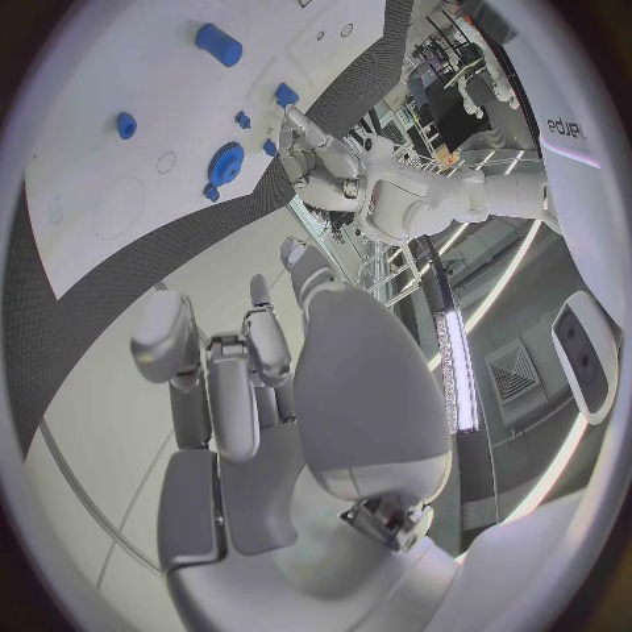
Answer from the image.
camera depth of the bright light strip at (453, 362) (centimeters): 52.0
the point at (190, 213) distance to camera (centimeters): 24.7
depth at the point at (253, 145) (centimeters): 24.2
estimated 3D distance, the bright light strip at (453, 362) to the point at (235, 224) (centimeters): 83.0
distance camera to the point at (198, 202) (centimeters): 23.7
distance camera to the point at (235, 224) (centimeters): 46.9
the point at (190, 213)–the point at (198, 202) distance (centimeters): 2.5
